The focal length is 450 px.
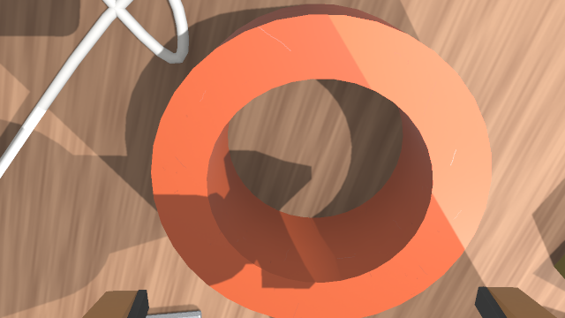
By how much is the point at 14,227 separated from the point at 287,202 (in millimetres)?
133

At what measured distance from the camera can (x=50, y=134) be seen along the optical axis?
0.661 ft

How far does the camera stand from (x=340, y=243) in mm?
189

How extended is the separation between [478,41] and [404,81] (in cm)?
6.2

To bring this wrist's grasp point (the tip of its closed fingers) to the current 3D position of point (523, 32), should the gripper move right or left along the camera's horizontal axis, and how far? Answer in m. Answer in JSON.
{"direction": "right", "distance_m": 0.087}

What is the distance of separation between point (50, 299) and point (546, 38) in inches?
10.26

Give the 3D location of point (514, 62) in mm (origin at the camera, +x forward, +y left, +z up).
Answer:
(182, -93, 39)

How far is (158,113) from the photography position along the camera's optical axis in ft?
0.64

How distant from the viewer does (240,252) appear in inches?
6.52

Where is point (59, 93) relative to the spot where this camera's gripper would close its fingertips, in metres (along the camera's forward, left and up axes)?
(0.087, 0.102, 0.061)

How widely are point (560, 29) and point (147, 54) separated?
0.16m

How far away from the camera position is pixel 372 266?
6.57 inches

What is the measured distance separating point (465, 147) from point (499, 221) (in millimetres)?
82

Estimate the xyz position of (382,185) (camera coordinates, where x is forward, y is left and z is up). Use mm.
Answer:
(205, -45, -12)

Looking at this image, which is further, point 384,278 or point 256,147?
point 256,147

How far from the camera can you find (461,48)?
181mm

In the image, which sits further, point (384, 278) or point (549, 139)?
point (549, 139)

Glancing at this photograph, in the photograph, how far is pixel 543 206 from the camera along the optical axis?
0.21m

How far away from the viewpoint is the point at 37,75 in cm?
19.2

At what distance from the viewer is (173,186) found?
155 mm

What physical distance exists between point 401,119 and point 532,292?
114mm

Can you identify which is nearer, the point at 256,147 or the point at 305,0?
the point at 305,0

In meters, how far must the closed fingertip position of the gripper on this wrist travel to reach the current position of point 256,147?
0.10

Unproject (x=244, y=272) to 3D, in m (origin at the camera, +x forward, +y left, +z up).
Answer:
(0.168, 0.014, -0.042)
